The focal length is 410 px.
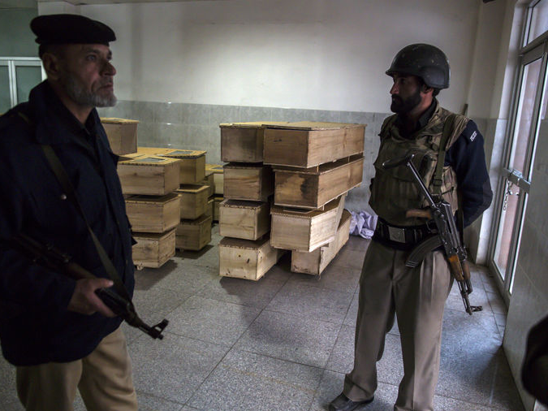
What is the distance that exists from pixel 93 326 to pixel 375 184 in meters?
1.60

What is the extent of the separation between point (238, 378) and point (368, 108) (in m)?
4.51

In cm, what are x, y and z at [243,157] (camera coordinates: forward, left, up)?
(376, 28, 45)

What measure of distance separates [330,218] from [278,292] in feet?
2.90

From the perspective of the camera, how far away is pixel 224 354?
9.25 feet

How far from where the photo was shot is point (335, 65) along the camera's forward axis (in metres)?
5.98

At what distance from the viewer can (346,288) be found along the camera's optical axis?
4.05m

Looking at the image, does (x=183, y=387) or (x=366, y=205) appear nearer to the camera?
(x=183, y=387)

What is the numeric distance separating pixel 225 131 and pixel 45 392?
275 cm

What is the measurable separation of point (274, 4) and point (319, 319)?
4784mm

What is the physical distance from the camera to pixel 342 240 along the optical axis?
5037 mm

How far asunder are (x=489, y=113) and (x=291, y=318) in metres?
3.68

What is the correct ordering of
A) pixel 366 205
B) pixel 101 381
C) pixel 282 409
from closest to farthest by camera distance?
pixel 101 381
pixel 282 409
pixel 366 205

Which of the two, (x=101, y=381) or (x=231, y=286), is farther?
(x=231, y=286)

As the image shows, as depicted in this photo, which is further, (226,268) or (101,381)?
(226,268)

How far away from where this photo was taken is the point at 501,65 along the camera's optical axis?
472cm

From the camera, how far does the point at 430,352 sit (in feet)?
6.90

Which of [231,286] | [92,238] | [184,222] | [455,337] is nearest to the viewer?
[92,238]

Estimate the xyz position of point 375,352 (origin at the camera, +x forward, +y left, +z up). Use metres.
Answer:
(2.29, -0.57, -0.82)

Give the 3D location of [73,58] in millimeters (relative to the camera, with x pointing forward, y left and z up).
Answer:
(1398, 693, 506)

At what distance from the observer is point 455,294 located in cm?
402

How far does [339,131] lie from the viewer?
3.97 metres

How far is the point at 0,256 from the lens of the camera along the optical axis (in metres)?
1.18
